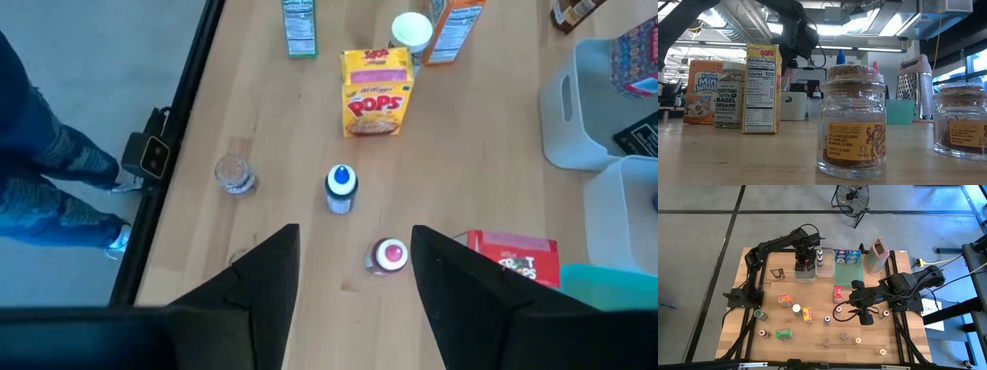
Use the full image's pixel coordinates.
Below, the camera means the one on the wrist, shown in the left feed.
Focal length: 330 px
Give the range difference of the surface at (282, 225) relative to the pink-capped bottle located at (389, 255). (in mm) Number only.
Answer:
109
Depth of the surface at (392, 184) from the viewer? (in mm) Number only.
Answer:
421
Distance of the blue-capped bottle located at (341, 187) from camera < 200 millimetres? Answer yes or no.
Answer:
no
